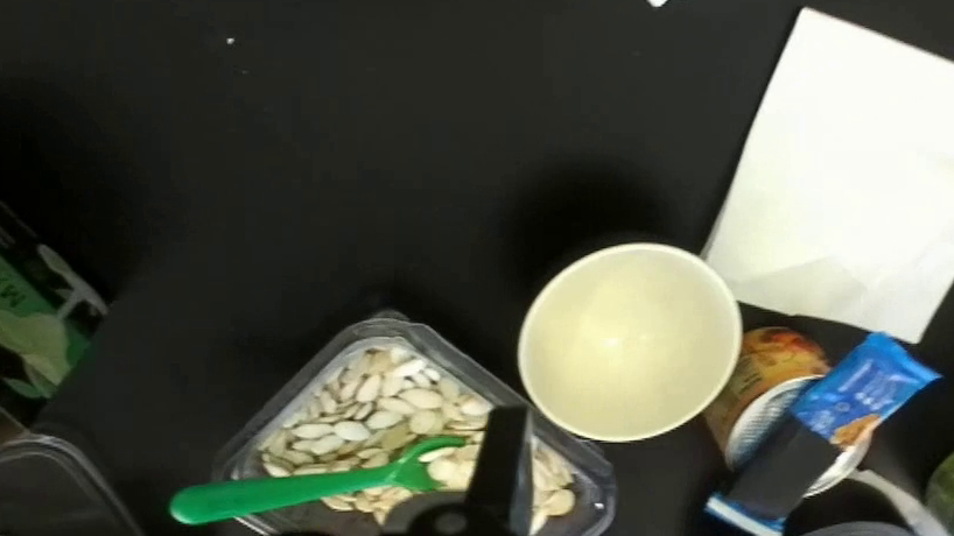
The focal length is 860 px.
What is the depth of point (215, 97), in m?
0.40
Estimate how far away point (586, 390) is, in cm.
44.9
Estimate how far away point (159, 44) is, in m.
0.39
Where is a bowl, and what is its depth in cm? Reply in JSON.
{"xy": [629, 344], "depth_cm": 45.9}
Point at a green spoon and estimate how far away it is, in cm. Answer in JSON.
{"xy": [320, 486], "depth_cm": 42.7}
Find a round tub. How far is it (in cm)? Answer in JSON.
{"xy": [766, 372], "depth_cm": 47.7}
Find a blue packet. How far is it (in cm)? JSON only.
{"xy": [863, 388], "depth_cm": 46.7}
